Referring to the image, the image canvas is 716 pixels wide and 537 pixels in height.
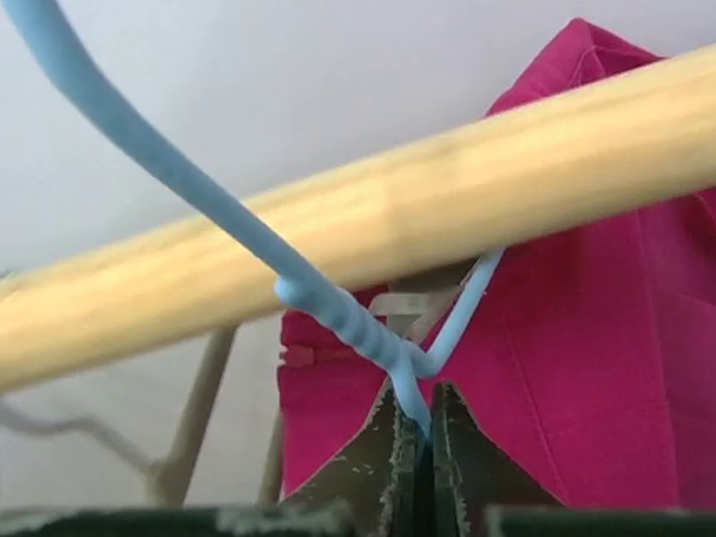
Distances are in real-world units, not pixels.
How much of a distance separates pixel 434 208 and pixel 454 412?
0.043m

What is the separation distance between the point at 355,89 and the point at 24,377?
0.267 m

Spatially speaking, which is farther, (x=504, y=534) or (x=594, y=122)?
(x=594, y=122)

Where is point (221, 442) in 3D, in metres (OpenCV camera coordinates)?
(-0.129, 0.167, 0.635)

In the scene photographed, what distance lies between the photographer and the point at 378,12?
0.356 meters

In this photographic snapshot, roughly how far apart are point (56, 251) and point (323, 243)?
39.7 centimetres

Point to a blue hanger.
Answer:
[156, 158]

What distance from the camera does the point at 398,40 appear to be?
1.198 feet

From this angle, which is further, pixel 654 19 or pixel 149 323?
pixel 654 19

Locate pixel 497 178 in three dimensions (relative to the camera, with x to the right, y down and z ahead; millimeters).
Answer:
(29, -18, 132)

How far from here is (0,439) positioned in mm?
652

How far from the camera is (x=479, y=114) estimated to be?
0.389m

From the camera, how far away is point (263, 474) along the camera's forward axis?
2.175 ft

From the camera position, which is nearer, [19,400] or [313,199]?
[313,199]

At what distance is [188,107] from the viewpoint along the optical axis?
1.318 ft

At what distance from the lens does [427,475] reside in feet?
0.307

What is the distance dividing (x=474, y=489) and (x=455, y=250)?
0.068 m

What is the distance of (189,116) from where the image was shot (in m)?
0.406
